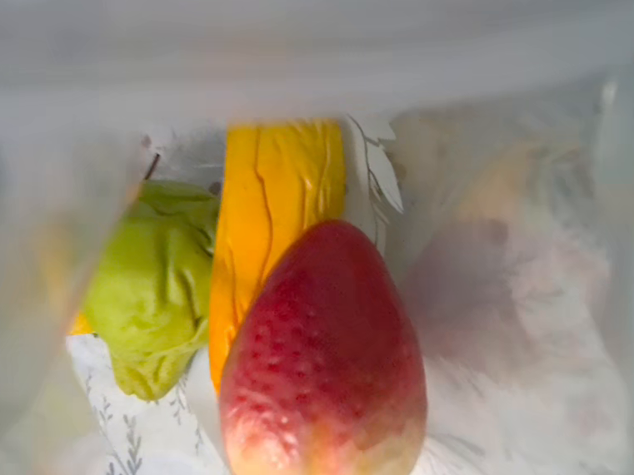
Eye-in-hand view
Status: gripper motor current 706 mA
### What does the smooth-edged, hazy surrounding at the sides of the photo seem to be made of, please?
Translucent plastic, it seems

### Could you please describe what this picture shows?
A red, strawberry-like fruit lies in front of a wrinkled yellow item and a crumpled-looking green item, on a white surface with a leafy print, between hazy grey areas.

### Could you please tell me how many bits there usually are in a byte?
There are usually eight bits in a byte.

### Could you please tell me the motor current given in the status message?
The gripper motor current is 706 mA.

### For this image, determine the depth of the surface at [290, 353]. Answer in mm.
The z-distance from the camera to the surface at [290, 353] is 144 mm.

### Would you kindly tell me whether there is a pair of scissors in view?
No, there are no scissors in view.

### I want to know how far the surface at [202, 395] is from the camera. Answer in mm.
The surface at [202, 395] has a depth from the camera of 262 mm.

